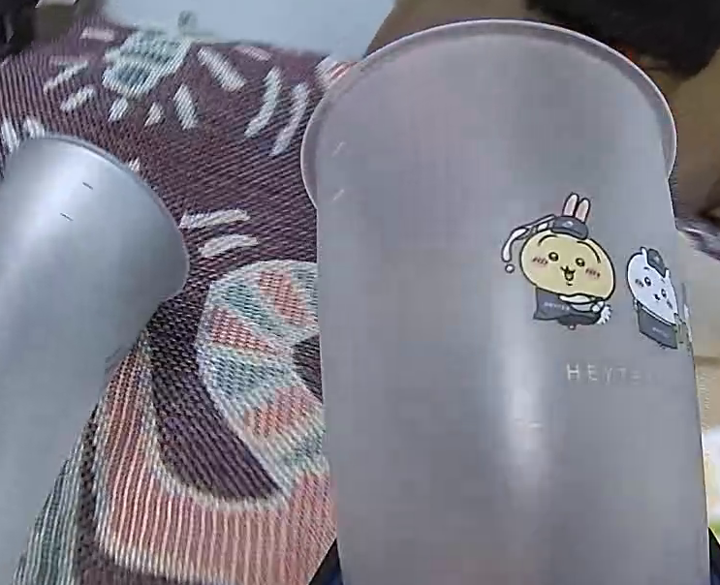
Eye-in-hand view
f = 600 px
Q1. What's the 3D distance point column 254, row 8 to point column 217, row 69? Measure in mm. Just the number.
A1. 1401

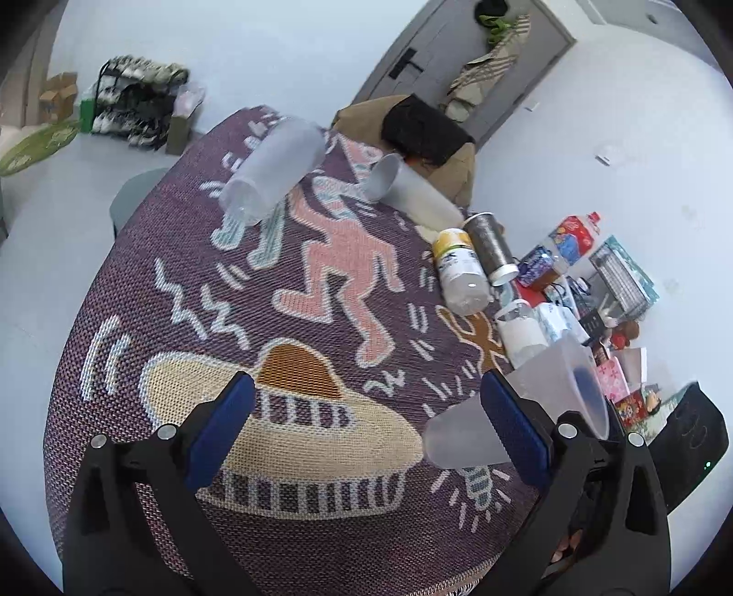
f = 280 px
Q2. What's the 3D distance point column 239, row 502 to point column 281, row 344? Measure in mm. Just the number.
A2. 129

